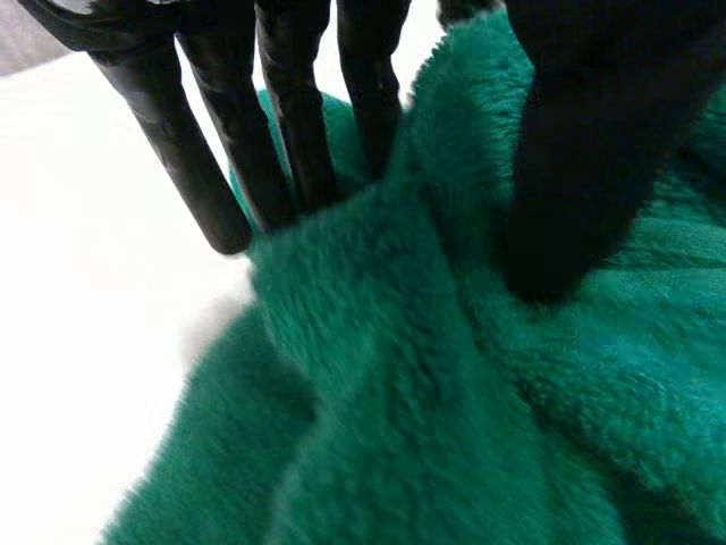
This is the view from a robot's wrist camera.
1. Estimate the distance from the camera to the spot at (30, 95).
529 millimeters
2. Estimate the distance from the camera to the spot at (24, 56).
583 millimeters
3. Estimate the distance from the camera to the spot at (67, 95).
519 millimeters
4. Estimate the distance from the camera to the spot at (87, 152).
438 millimeters
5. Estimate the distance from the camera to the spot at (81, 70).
564 millimeters
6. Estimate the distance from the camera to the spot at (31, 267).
345 millimeters
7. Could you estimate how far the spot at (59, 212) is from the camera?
384 millimeters
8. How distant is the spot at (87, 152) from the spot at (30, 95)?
182 millimeters
